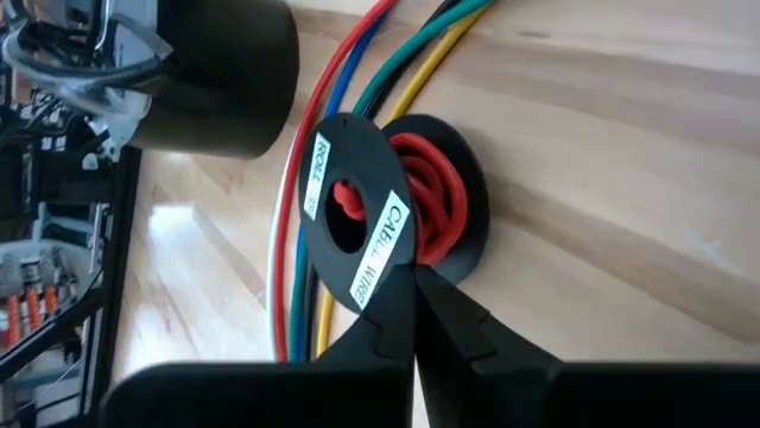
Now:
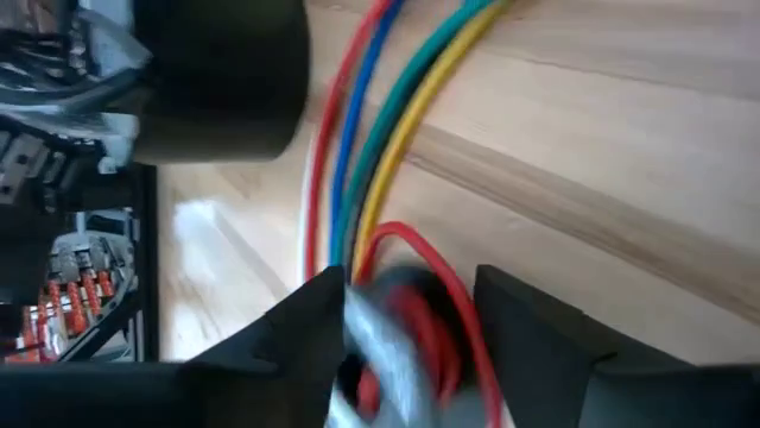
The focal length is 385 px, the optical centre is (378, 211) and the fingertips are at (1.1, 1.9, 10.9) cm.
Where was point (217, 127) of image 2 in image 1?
[215, 120]
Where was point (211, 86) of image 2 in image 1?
[215, 83]
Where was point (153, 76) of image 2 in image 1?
[173, 67]
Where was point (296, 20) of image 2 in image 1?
[287, 41]
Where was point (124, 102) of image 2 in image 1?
[145, 85]
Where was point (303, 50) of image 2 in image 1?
[291, 65]
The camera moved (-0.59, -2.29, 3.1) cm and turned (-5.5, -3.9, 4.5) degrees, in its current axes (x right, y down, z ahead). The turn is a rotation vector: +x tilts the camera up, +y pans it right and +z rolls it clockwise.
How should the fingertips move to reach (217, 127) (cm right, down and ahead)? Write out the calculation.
Match in image 1: (215, 120)
Lens distortion: small
Corrected for the turn = (215, 120) rotated by (5.5, 3.9, -4.5) degrees = (233, 95)
Shift in y = 95 - 127 = -32 px
Pixels from centre = 95 - 211 = -116 px
Depth = (focal length * move down - pixels from centre * move ahead) / shift = (385 * (-2.29) - (-116) * 3.1) / (-32) = (-881.65 - (-359.6)) / (-32) = -522.05 / (-32) = 16.3 cm
Right of the camera = (x - centre x) * depth / focal length = (217 - 378) * 16.3 / 385 = -6.8 cm
Down from the camera = (y - centre y) * depth / focal length = (127 - 211) * 16.3 / 385 = -3.6 cm
Offset = (right, down, depth) - fingertips = (-6.8, -3.6, 16.3) - (1.1, 1.9, 10.9) = (-7.9, -5.5, 5.4) cm
Between the fingers? no
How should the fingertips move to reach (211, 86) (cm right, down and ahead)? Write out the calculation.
Match in image 1: (215, 83)
Lens distortion: small
Corrected for the turn = (215, 83) rotated by (5.5, 3.9, -4.5) degrees = (229, 57)
Shift in y = 57 - 86 = -29 px
Pixels from centre = 57 - 211 = -154 px
Depth = (focal length * move down - pixels from centre * move ahead) / shift = (385 * (-2.29) - (-154) * 3.1) / (-29) = (-881.65 - (-477.4)) / (-29) = -404.25 / (-29) = 13.9 cm
Right of the camera = (x - centre x) * depth / focal length = (211 - 378) * 13.9 / 385 = -6.0 cm
Down from the camera = (y - centre y) * depth / focal length = (86 - 211) * 13.9 / 385 = -4.5 cm
Offset = (right, down, depth) - fingertips = (-6.0, -4.5, 13.9) - (1.1, 1.9, 10.9) = (-7.1, -6.4, 3.0) cm
Between the fingers? no
